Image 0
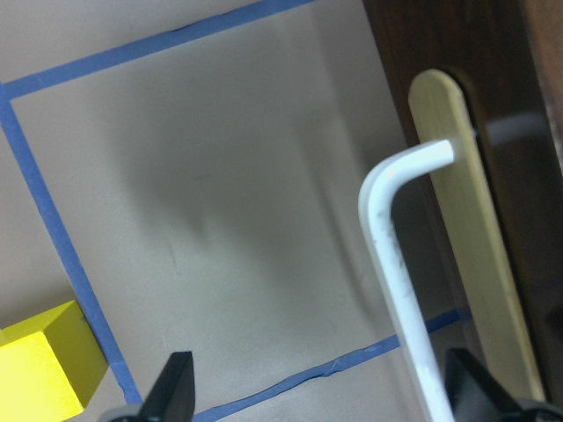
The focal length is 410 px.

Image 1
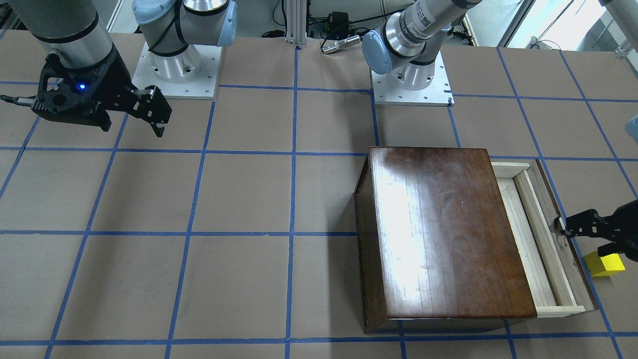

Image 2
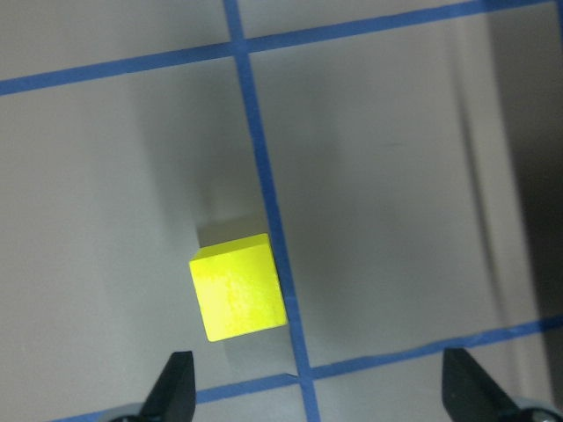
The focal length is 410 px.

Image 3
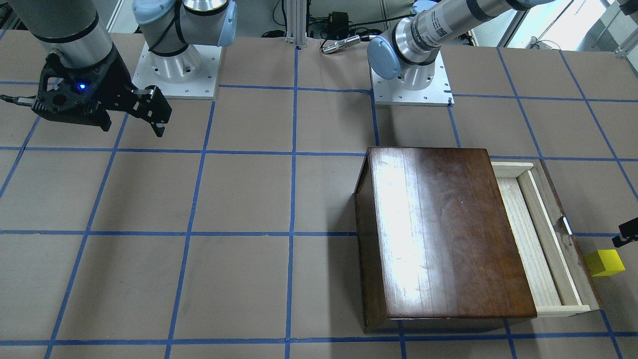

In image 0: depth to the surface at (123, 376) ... 271 millimeters
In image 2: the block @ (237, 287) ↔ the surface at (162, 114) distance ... 132 millimeters
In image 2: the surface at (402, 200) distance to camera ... 299 millimeters
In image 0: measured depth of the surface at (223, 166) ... 264 millimeters
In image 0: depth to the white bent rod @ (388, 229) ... 145 millimeters
